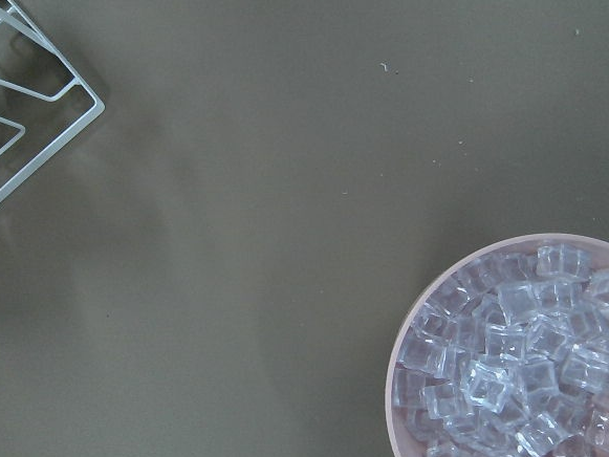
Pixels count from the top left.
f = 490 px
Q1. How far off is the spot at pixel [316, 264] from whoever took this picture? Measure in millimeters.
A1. 387 mm

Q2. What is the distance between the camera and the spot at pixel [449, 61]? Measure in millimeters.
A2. 385 mm

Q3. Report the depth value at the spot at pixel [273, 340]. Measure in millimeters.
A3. 388 mm

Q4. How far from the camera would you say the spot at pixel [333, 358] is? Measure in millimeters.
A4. 386 mm

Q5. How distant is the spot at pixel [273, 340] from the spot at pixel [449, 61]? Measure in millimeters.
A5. 261 mm

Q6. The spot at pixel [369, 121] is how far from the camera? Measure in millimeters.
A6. 387 mm

